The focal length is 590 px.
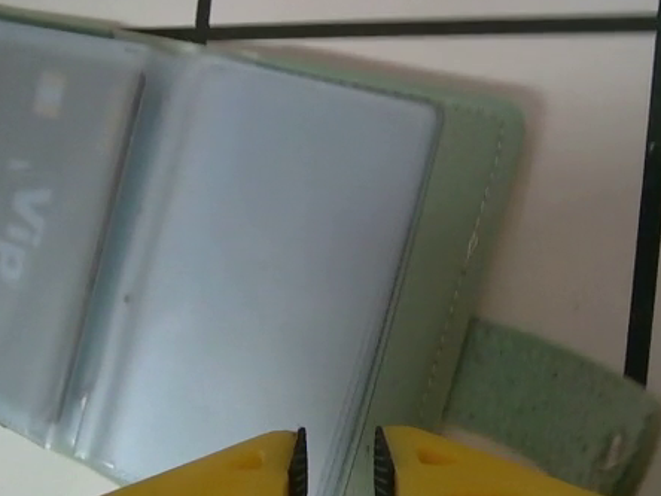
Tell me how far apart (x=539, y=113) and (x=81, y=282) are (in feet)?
0.35

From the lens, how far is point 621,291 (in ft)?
0.35

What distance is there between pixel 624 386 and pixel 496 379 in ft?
0.07

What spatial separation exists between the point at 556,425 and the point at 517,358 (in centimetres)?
1.4

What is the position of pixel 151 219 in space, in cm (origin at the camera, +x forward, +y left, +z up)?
(13.3, 4.1, 0.6)

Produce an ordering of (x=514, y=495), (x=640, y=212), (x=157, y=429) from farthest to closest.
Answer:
(x=157, y=429) → (x=640, y=212) → (x=514, y=495)

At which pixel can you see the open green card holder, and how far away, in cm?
[225,222], 12.7 cm

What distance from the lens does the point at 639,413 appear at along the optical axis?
0.349 ft

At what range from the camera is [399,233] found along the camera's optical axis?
0.12 meters

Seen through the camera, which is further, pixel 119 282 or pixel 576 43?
pixel 119 282

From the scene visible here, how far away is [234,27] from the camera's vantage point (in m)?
0.14

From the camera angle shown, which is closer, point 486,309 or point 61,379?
point 486,309

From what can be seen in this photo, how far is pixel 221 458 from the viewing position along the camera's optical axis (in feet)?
0.26

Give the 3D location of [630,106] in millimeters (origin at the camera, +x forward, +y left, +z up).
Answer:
(109, -56, 26)

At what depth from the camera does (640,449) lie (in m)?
0.11

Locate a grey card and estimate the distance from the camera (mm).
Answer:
[9,237], 145 mm

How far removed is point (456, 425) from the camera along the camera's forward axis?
0.11 m

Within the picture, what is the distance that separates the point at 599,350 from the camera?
10.9cm

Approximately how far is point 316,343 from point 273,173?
37mm
